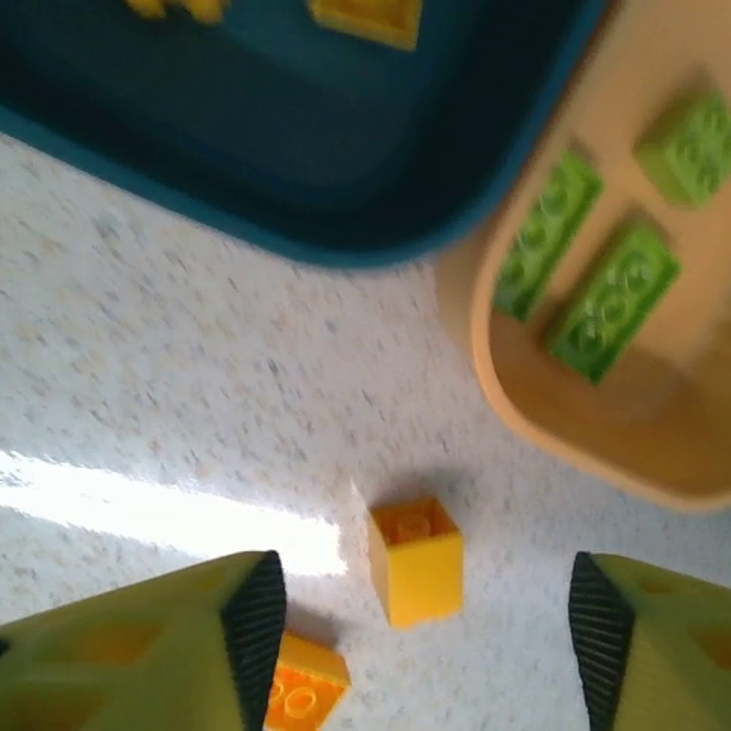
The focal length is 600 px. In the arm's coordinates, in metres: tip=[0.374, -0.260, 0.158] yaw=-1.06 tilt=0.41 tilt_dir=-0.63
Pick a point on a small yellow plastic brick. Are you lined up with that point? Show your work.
Small yellow plastic brick: at (386, 22)
Spot straight below the gripper: (286, 348)
Error right in the picture ≈ 0.032 m
Error up in the picture ≈ 0.106 m
Picture right, in the arm's axes = (cos(yaw), sin(yaw)) = (cos(-1.06), sin(-1.06)) = (0.489, -0.872)
Picture up, in the arm's axes = (-sin(yaw), cos(yaw)) = (0.872, 0.489)
Move = error right * picture right + error up * picture up = 0.032 * (0.489, -0.872) + 0.106 * (0.872, 0.489) = (0.108, 0.024) m
Goal = tip + move = (0.374, -0.260) + (0.108, 0.024) = (0.482, -0.236) m
Distance to move = sqrt(0.108^2 + 0.024^2) = 0.111 m
Lined up (within 0.02 m)? 0.111 >= 0.02, so no
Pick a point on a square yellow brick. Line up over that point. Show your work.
Square yellow brick: at (413, 536)
Spot straight below the gripper: (286, 348)
Error right in the picture ≈ 0.041 m
Error up in the picture ≈ -0.078 m
Picture right, in the arm's axes = (cos(yaw), sin(yaw)) = (cos(-1.06), sin(-1.06)) = (0.489, -0.872)
Picture up, in the arm's axes = (-sin(yaw), cos(yaw)) = (0.872, 0.489)
Move = error right * picture right + error up * picture up = 0.041 * (0.489, -0.872) + (-0.078) * (0.872, 0.489) = (-0.048, -0.074) m
Goal = tip + move = (0.374, -0.260) + (-0.048, -0.074) = (0.326, -0.334) m
Distance to move = sqrt((-0.048)^2 + (-0.074)^2) = 0.088 m
Lined up already (within 0.02 m)? 0.088 >= 0.02, so no
